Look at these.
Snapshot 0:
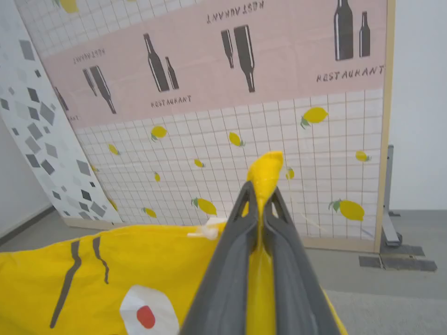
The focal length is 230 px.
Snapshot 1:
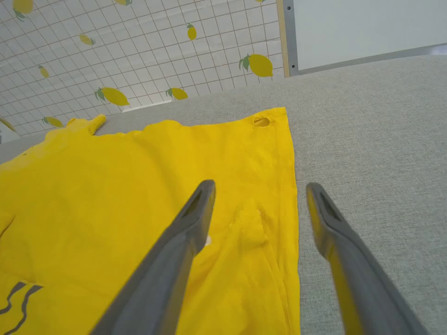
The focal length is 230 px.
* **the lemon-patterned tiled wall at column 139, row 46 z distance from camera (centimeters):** 82
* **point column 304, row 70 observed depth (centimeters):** 99
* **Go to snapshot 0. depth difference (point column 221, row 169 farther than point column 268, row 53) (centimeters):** 25
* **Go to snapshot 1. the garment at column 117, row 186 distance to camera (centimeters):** 27
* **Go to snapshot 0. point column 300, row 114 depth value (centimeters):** 69
